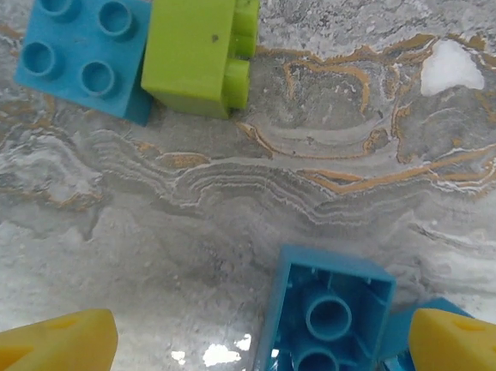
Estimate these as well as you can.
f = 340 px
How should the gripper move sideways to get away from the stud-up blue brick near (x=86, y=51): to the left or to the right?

right

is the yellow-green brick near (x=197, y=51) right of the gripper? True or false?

false

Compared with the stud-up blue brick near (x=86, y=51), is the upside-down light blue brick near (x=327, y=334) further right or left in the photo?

right

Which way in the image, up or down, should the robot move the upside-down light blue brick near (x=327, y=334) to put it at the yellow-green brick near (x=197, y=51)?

up

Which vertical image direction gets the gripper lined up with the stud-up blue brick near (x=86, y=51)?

up

